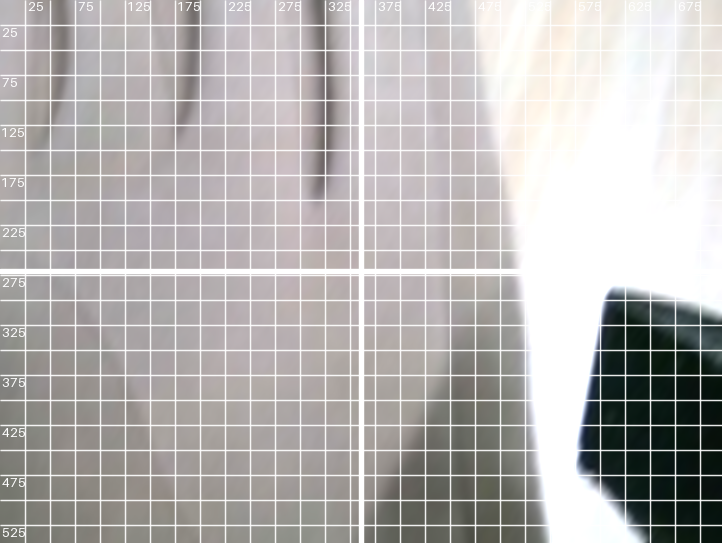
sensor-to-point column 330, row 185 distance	0.147 m.
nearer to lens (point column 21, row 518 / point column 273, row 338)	Point column 21, row 518.
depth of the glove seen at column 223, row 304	0.130 m.
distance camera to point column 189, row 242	0.134 m.
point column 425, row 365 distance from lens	0.135 m.
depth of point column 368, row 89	0.159 m.
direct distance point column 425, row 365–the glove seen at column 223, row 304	0.033 m.
